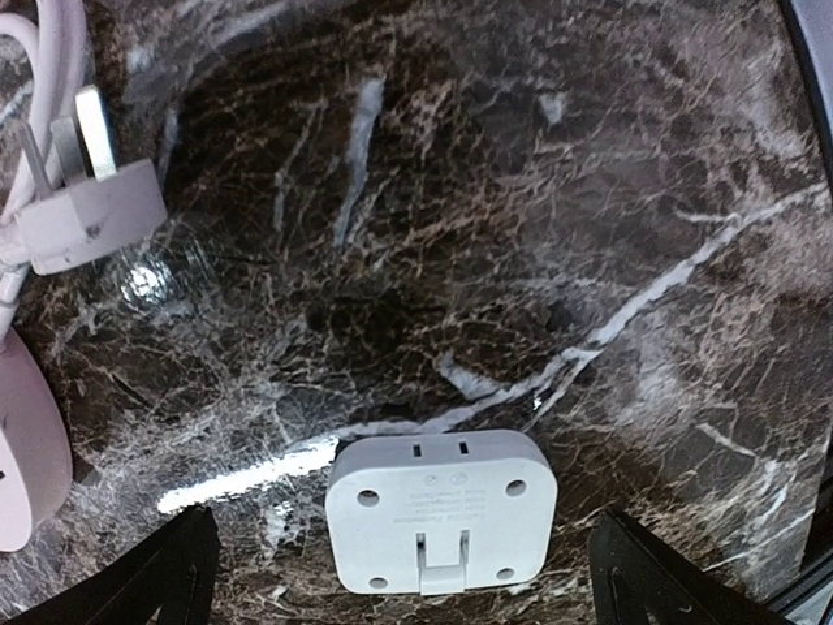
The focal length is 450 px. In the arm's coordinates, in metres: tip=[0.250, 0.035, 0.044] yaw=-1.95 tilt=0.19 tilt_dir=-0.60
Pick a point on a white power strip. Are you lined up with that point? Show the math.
White power strip: at (435, 513)
Spot straight below the gripper: (402, 490)
Error right in the picture ≈ 0.009 m
Error up in the picture ≈ -0.008 m
Picture right, in the arm's axes = (cos(yaw), sin(yaw)) = (cos(-1.95), sin(-1.95)) = (-0.370, -0.929)
Picture up, in the arm's axes = (-sin(yaw), cos(yaw)) = (0.929, -0.370)
Move = error right * picture right + error up * picture up = 0.009 * (-0.370, -0.929) + (-0.008) * (0.929, -0.370) = (-0.011, -0.005) m
Target = tip + move = (0.250, 0.035) + (-0.011, -0.005) = (0.239, 0.030) m
Distance to move = sqrt((-0.011)^2 + (-0.005)^2) = 0.012 m
Lined up (within 0.02 m)? 0.012 < 0.02, so yes
